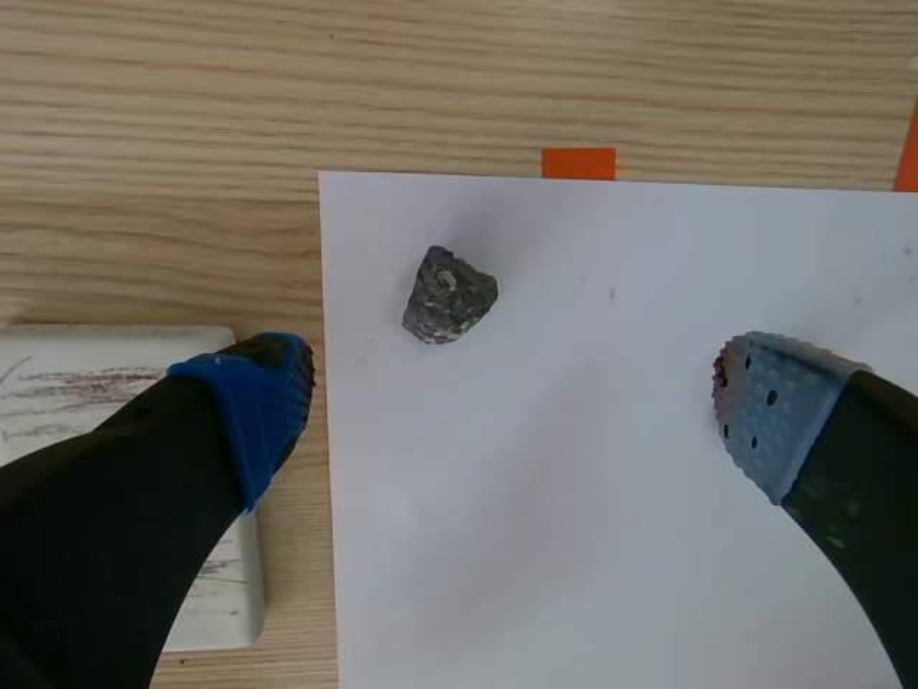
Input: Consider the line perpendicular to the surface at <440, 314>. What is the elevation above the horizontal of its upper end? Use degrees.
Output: 65 deg
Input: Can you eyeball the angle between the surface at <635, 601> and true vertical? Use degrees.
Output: 90 deg
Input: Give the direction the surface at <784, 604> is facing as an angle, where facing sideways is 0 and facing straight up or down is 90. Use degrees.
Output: 90 deg
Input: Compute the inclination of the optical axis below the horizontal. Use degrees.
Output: 72 deg
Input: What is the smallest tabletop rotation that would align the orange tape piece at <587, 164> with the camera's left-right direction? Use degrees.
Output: 1 deg
